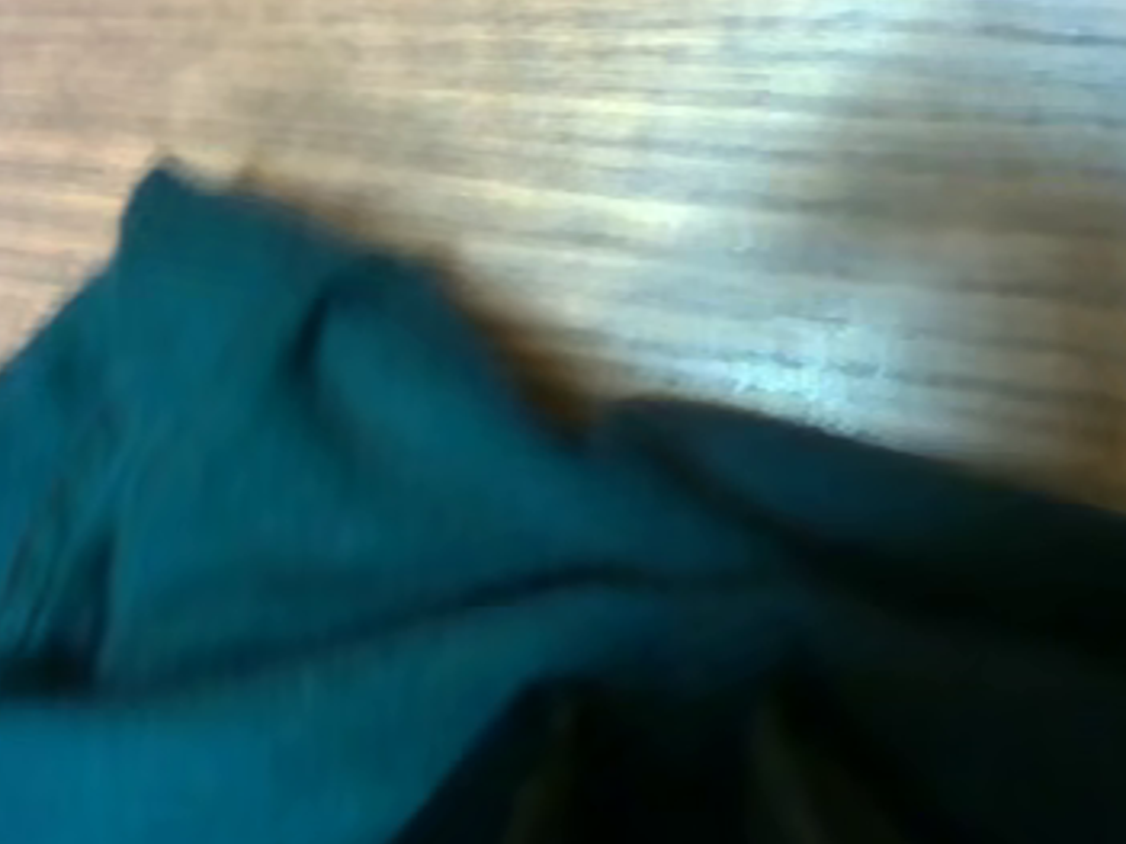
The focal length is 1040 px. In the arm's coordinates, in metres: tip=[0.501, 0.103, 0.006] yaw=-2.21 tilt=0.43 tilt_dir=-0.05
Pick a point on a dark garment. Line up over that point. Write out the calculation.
Dark garment: at (306, 588)
Where the gripper would land: (685, 691)
Error right in the image ≈ -0.036 m
Error up in the image ≈ 0.010 m
Image right, in the arm's axes = (cos(yaw), sin(yaw)) = (cos(-2.21), sin(-2.21)) = (-0.597, -0.803)
Image up, in the arm's axes = (-sin(yaw), cos(yaw)) = (0.803, -0.597)
Move = error right × image right + error up × image up = -0.036 × (-0.597, -0.803) + 0.010 × (0.803, -0.597) = (0.030, 0.023) m
Goal = tip + move = (0.501, 0.103) + (0.030, 0.023) = (0.531, 0.126) m
Length of the move = √(0.030² + 0.023²) = 0.038 m
Lined up before the move (within 0.02 m)? 0.038 ≥ 0.02, so no
